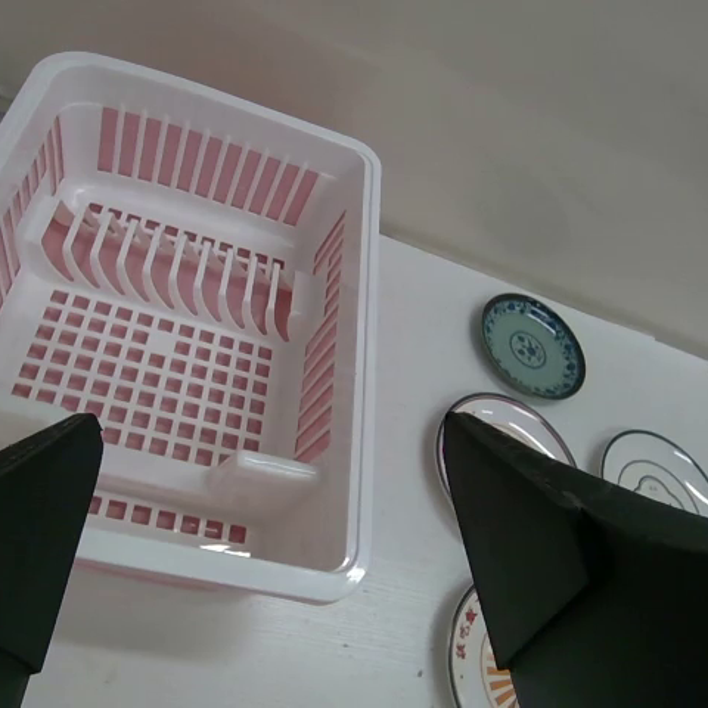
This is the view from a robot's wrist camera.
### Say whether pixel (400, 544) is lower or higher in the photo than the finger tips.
In the photo, pixel (400, 544) appears lower than the finger tips.

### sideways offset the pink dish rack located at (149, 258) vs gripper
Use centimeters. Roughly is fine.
Laterally, the pink dish rack located at (149, 258) lies away from the gripper tips by 12 cm to the left.

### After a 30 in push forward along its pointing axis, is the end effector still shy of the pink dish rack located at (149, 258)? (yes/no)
No

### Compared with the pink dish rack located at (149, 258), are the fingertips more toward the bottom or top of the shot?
The fingertips are nearer the bottom of the shot than the pink dish rack located at (149, 258).

